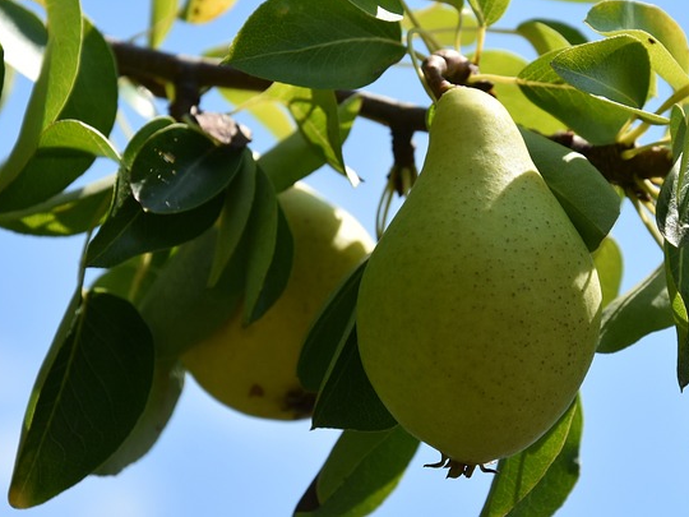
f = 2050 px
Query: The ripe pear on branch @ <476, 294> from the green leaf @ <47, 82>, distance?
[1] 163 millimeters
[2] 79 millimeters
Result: [1] 163 millimeters
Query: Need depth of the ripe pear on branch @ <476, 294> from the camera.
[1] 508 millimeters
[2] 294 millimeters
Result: [1] 508 millimeters
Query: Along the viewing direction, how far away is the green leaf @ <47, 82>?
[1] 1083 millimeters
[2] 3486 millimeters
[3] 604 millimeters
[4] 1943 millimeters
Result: [3] 604 millimeters
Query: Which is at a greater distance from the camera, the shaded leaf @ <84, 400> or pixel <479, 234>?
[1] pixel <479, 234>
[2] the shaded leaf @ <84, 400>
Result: [2] the shaded leaf @ <84, 400>
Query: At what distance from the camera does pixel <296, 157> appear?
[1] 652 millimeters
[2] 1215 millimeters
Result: [1] 652 millimeters
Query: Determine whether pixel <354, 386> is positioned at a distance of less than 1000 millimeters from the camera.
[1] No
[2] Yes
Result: [2] Yes
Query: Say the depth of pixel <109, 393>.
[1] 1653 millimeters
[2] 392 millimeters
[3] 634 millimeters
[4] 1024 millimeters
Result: [3] 634 millimeters
